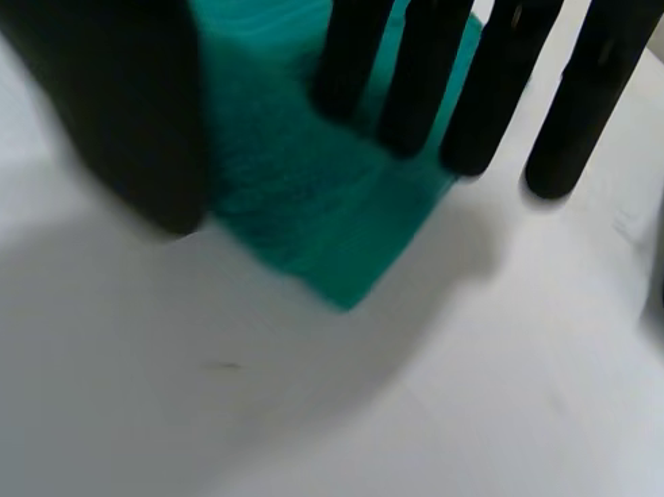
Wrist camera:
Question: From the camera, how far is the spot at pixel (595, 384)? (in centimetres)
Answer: About 16.2 centimetres.

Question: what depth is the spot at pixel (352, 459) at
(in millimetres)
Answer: About 112 millimetres.

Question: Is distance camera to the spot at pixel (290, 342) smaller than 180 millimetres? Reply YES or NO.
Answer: YES.

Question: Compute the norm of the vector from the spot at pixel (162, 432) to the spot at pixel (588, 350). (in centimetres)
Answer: About 13.5 centimetres.

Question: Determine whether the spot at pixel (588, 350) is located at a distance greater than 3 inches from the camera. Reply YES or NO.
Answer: YES.

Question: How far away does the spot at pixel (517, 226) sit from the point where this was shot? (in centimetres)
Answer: About 19.0 centimetres.

